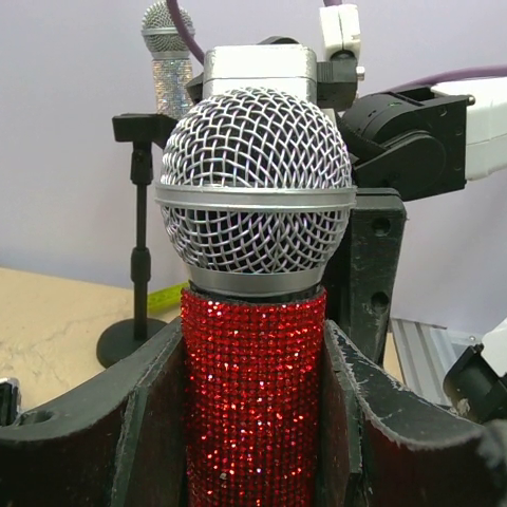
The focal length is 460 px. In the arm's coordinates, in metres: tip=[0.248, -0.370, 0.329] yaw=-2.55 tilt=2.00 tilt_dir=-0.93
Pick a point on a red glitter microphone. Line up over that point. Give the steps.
Red glitter microphone: at (255, 189)
Where the gripper would land: below the image
Offset right in the image ≈ -0.004 m
Offset up in the image ≈ -0.031 m (measured parallel to the ground, though from here the point appears above the landing spot)
Image right, in the arm's axes = (cos(yaw), sin(yaw)) = (cos(-2.55), sin(-2.55)) = (-0.830, -0.558)
Image up, in the arm's axes = (-sin(yaw), cos(yaw)) = (0.558, -0.830)
Move = offset right × image right + offset up × image up = -0.004 × (-0.830, -0.558) + (-0.031) × (0.558, -0.830) = (-0.014, 0.028) m
Goal = tip + move = (0.248, -0.370) + (-0.014, 0.028) = (0.234, -0.342) m
Length of the move = √((-0.014)² + 0.028²) = 0.031 m
Lined up before the move (within 0.02 m)? 0.031 ≥ 0.02, so no
